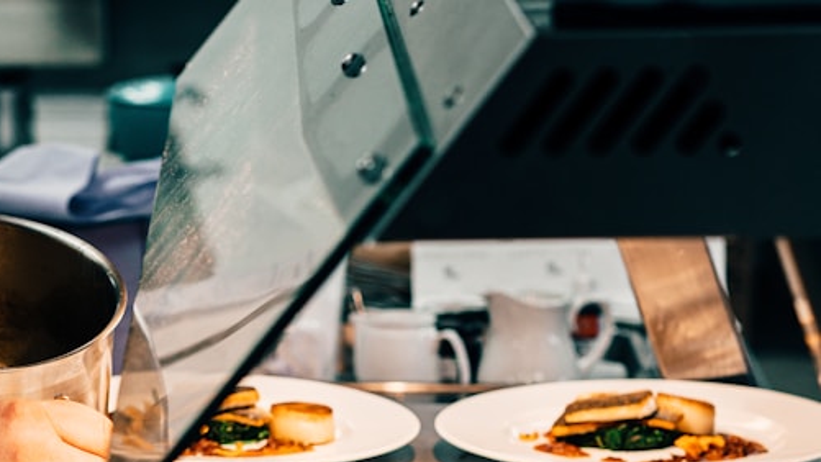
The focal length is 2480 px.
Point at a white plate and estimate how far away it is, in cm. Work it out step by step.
Location: (351, 425)
Edges: (174, 461), (417, 418)
Span in the image = √((417 − 174)² + (461 − 418)²) = 247 px
Real span ≈ 18.0 cm
Distance from the camera = focal length × real span / span in the image = 2480 × 18.0 / 247 = 180.7 cm
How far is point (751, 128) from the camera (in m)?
1.17
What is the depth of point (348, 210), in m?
1.17
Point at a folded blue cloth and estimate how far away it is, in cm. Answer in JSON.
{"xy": [61, 187], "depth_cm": 207.6}
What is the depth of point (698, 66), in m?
1.16
